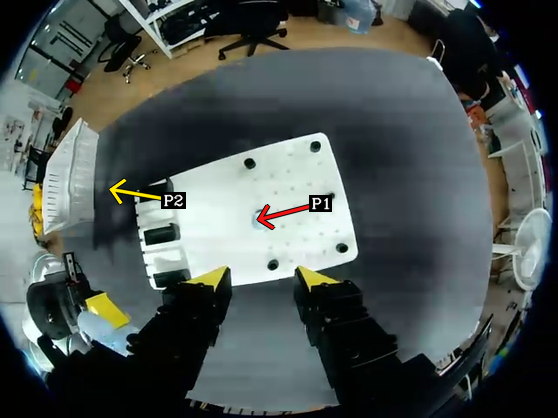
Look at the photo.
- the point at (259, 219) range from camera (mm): 201
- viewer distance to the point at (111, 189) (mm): 265
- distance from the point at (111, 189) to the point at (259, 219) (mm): 310
